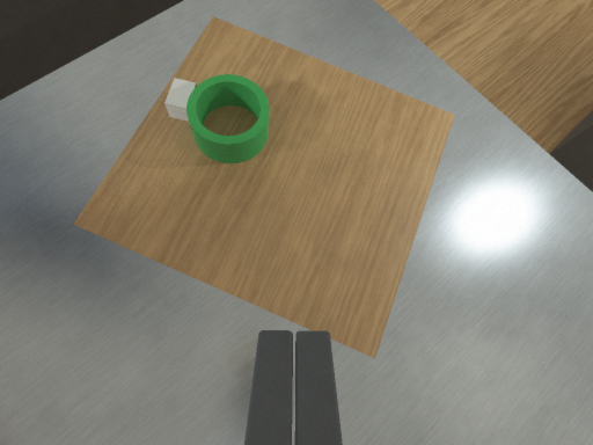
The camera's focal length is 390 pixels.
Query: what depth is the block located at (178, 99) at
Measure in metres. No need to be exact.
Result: 0.48 metres
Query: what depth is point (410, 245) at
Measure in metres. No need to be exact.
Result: 0.48 metres
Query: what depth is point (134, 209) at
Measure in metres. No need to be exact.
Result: 0.46 metres
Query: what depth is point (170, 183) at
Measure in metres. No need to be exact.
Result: 0.47 metres
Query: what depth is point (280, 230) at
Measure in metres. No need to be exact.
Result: 0.47 metres
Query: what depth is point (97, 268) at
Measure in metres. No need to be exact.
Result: 0.43 metres
